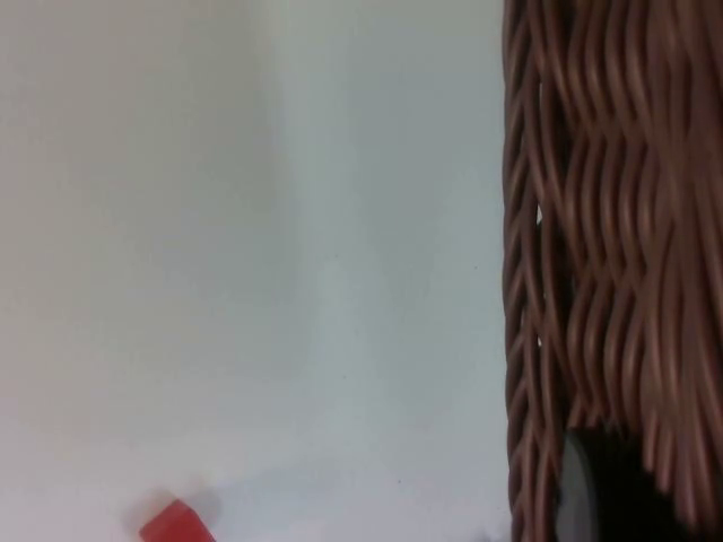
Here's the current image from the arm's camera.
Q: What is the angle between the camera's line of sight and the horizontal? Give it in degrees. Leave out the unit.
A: 62
